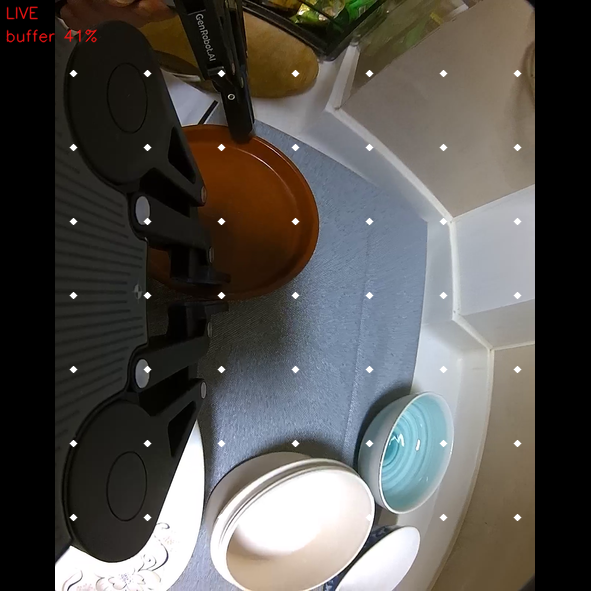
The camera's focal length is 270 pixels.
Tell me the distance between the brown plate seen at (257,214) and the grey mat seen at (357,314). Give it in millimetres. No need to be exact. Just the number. 134
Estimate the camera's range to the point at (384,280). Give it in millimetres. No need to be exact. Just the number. 279
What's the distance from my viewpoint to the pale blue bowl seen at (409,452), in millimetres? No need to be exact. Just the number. 231
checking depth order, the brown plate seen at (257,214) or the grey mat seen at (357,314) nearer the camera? brown plate
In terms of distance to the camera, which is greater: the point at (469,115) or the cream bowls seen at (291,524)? point at (469,115)
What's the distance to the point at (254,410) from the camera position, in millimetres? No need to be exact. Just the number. 184
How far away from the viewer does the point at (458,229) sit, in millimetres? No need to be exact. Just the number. 323
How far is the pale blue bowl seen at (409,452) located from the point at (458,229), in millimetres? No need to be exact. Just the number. 290
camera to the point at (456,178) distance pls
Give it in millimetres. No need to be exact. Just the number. 277
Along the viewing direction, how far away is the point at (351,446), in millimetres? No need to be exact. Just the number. 219
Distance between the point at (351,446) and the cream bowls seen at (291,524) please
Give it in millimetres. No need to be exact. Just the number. 91
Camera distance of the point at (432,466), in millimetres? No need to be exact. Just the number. 217
